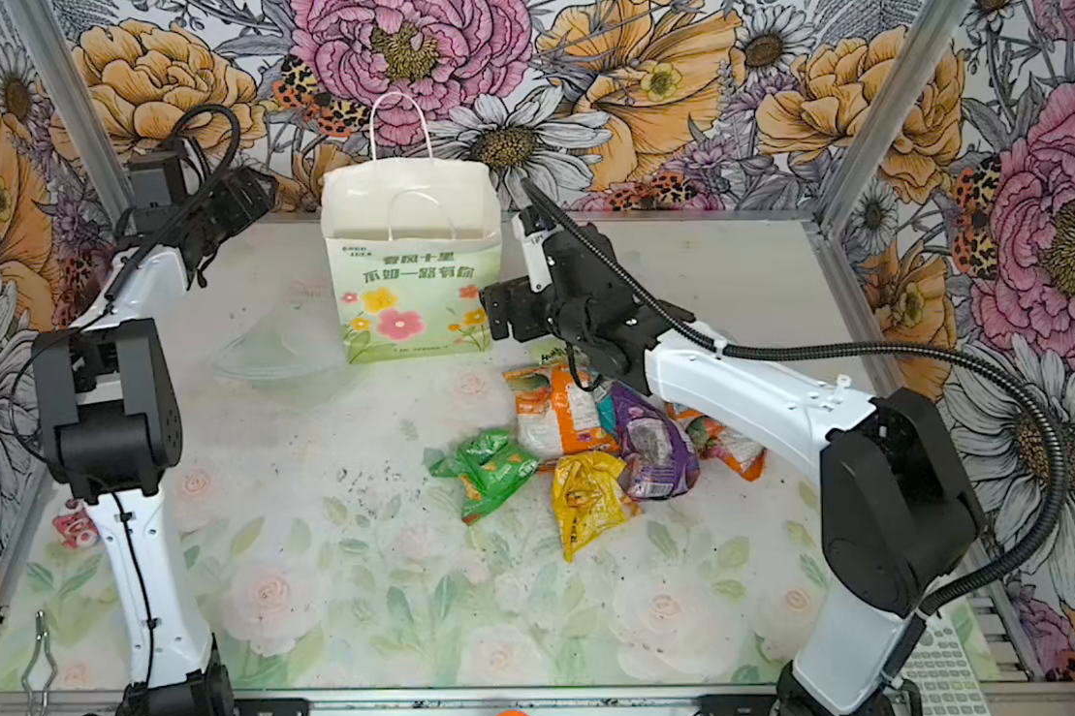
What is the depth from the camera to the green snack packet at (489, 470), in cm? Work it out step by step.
Edges: (468, 440), (510, 501)
Actual size ≈ 9.2 cm
Size in the image = √((510 - 468)² + (501 - 440)²) = 74 px
Focal length ≈ 740 px
Depth = focal length × actual size / size in the image = 740 × 9.2 / 74 = 92.0 cm
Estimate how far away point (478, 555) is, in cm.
88.1
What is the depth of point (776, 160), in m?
1.206
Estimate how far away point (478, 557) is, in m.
0.878
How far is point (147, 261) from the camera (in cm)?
72.3
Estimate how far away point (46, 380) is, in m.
0.578
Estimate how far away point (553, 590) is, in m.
0.853
